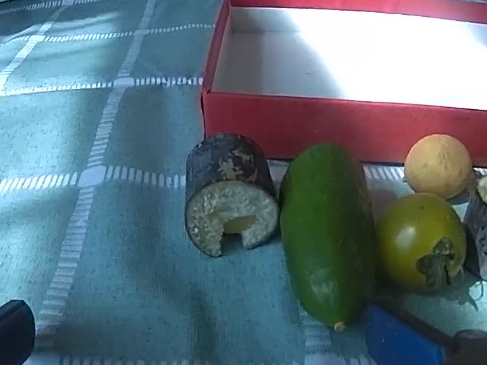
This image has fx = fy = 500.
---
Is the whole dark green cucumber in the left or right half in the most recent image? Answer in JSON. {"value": "right"}
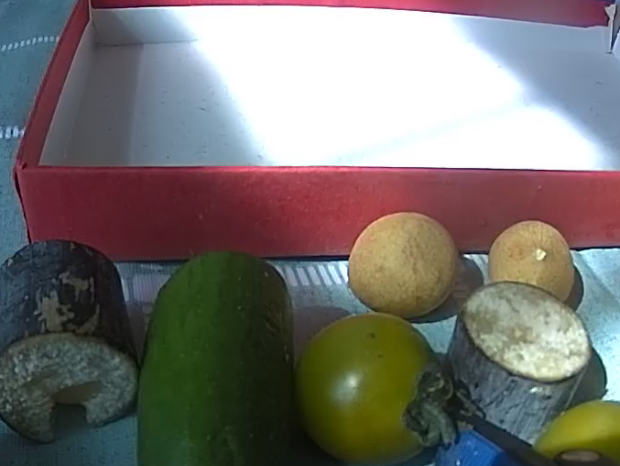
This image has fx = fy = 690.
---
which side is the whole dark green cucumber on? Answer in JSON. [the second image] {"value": "left"}
